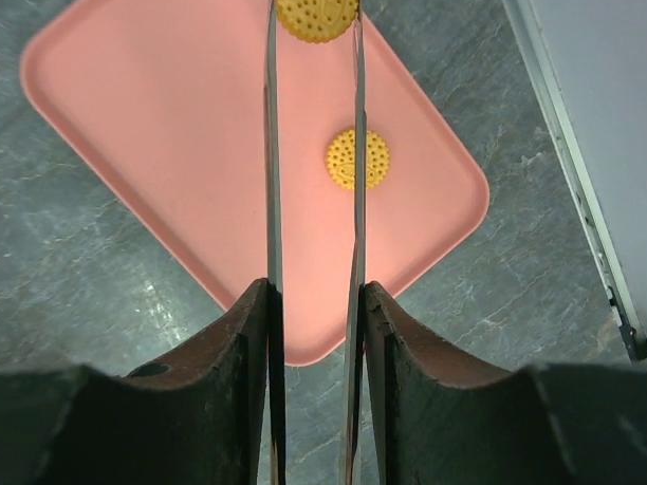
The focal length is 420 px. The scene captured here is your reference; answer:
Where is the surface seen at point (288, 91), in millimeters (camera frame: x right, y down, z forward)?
(-26, -112, 306)

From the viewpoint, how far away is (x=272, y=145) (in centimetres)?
31.1

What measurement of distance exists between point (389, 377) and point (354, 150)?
0.768 feet

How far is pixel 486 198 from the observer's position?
32.3 centimetres

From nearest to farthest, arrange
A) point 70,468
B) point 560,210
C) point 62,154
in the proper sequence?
point 70,468 < point 62,154 < point 560,210

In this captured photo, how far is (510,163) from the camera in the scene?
33.5cm

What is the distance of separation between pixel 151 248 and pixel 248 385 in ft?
0.826

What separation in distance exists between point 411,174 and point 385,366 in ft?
0.815

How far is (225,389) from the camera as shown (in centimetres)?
7.3

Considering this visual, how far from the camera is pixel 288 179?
12.46 inches

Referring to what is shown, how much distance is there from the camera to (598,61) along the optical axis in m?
0.305

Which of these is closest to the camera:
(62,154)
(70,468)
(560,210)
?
(70,468)

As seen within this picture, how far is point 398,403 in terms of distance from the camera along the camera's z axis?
0.084m

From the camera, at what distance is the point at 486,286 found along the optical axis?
1.142 ft

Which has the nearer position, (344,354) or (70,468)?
(70,468)

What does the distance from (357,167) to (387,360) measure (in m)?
0.230

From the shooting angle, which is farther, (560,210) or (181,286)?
(560,210)

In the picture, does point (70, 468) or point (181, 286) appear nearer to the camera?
point (70, 468)

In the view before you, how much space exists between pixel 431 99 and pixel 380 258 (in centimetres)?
13.1

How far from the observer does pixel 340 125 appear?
0.314 m

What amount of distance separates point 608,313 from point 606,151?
141 millimetres

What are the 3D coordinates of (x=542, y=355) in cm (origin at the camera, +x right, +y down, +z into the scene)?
(19.3, 9.9, 36.2)

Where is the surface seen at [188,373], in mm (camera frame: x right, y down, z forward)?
(-23, 23, 71)
